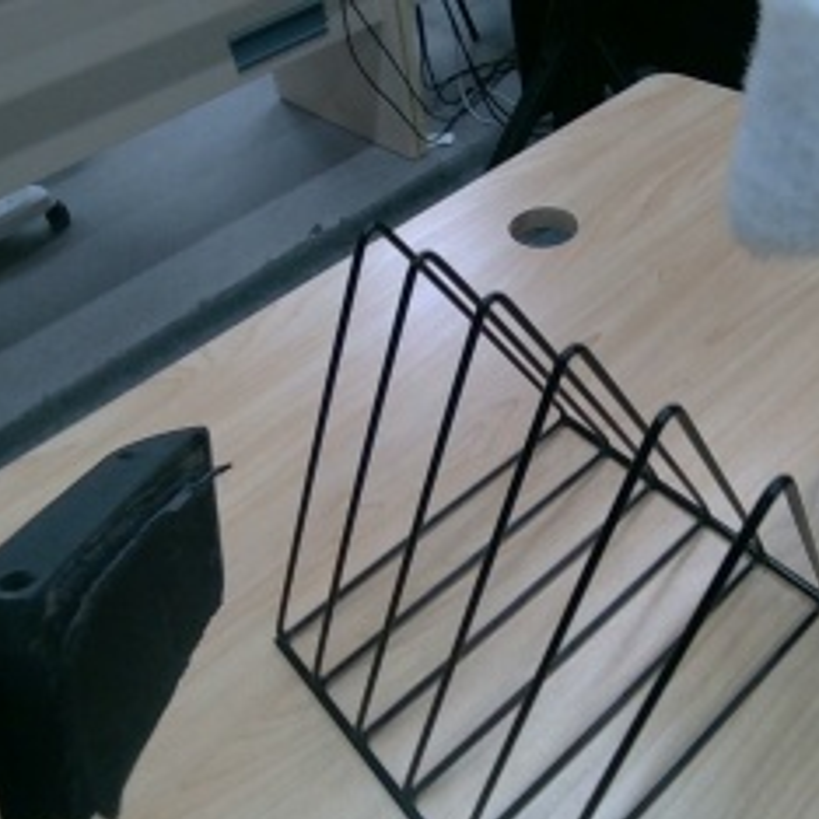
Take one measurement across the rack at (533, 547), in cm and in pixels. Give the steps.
Real span ≈ 23.8 cm
Edge pixels: (310, 467), (720, 729)
Span in pixels = √((720 − 310)² + (729 − 467)²) = 487 px
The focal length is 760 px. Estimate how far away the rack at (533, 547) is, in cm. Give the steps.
Depth = focal length × real span ÷ span in pixels = 760 × 23.8 ÷ 487 = 37.1 cm
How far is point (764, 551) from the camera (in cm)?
34.8
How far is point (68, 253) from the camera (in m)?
1.672
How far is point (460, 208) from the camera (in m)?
0.569
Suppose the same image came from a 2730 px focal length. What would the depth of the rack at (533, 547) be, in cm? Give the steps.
Depth = focal length × real span ÷ span in pixels = 2730 × 23.8 ÷ 487 = 133.4 cm
